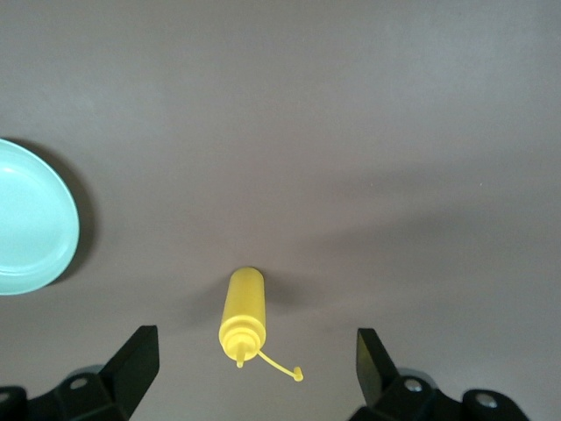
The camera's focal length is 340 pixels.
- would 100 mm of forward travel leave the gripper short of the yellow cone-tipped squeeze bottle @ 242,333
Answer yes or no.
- yes
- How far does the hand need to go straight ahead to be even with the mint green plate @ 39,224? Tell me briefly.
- 272 mm from the fingertips.
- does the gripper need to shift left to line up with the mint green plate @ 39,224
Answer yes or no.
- yes
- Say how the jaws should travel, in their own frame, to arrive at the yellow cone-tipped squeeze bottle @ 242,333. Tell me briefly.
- Shift 27 mm left, 78 mm down and 159 mm forward.
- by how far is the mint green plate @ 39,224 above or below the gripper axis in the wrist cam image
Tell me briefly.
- Should be 13 mm up.
